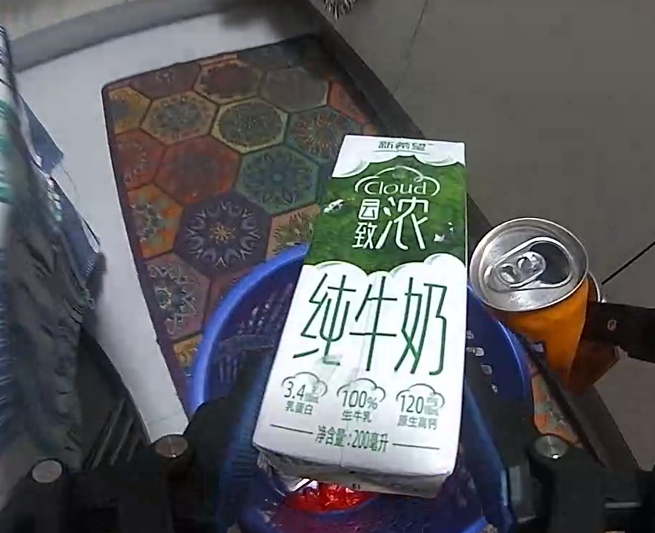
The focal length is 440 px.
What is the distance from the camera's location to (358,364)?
0.107m

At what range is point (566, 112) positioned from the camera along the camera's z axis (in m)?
0.385

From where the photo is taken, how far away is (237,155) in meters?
0.683

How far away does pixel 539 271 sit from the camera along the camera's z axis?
0.568 ft

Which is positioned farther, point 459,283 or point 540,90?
point 540,90

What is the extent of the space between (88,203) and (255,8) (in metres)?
0.608

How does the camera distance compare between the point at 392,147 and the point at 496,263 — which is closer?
the point at 392,147

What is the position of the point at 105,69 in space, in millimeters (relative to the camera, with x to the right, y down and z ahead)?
(-455, -386, 738)

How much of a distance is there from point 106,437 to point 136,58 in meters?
0.714

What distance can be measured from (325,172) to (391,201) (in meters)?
0.571

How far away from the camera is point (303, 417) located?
10.1 cm

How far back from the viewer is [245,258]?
60.3cm

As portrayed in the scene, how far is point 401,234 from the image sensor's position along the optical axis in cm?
13.0

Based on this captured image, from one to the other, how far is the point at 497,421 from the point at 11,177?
0.494 feet

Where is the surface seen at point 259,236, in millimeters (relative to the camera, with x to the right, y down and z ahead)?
(-98, -42, 622)

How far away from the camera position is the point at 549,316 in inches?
6.34

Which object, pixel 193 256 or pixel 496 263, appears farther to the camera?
pixel 193 256
